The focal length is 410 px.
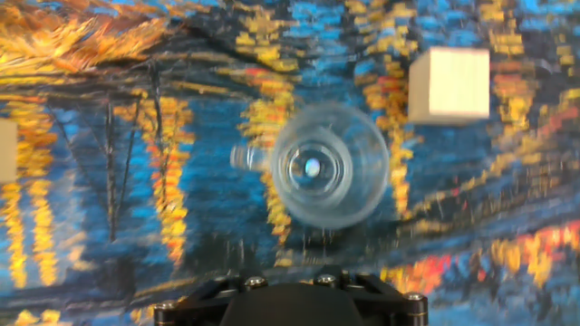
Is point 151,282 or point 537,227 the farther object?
point 537,227

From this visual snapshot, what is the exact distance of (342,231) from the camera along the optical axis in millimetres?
442

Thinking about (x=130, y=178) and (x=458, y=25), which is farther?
(x=458, y=25)

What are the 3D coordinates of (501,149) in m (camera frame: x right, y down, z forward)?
(0.231, -0.021, 0.457)

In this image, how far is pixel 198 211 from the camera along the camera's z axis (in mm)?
433

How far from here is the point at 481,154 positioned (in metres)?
0.456

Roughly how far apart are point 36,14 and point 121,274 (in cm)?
28.8

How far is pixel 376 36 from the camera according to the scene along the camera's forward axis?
0.451 m

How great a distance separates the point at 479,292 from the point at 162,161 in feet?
1.219

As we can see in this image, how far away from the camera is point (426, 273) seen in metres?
0.446

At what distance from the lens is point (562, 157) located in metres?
0.462

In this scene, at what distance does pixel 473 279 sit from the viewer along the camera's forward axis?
450 millimetres

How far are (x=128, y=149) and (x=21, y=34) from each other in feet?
0.541

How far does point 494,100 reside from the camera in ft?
1.503

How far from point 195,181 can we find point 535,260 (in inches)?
15.09

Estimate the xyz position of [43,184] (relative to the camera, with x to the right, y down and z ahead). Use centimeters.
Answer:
(-25.9, 1.6, 42.5)

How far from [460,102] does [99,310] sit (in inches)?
16.46

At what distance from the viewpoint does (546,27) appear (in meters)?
0.465

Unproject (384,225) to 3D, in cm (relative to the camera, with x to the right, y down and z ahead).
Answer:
(9.9, 6.2, 44.5)

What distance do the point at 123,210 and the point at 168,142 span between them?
0.084 metres
